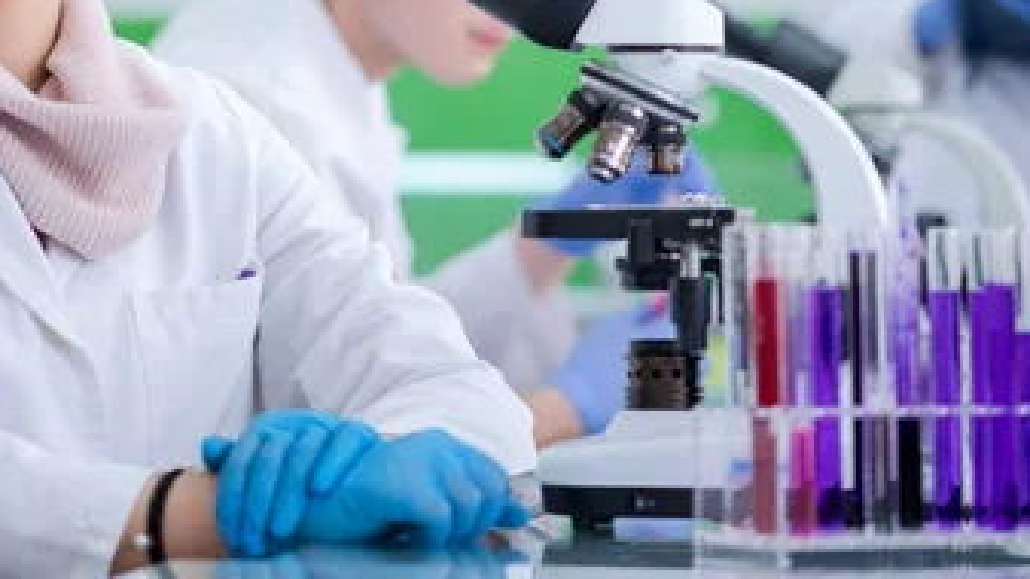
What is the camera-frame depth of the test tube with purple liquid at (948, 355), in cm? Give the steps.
Opposite edges: (944, 228), (946, 523)
Physical span parallel to the image plane: about 14.0 cm
Apparent span = sqrt((946 - 944)^2 + (523 - 228)^2) = 295 px
Focal length: about 4060 px
Distance = focal length * physical span / apparent span = 4060 * 14.0 / 295 = 192.7 cm
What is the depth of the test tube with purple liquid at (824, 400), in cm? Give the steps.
Opposite edges: (828, 240), (826, 529)
Physical span parallel to the image plane: about 13.7 cm
Apparent span = sqrt((828 - 826)^2 + (529 - 240)^2) = 289 px
Distance = focal length * physical span / apparent span = 4060 * 13.7 / 289 = 192.5 cm
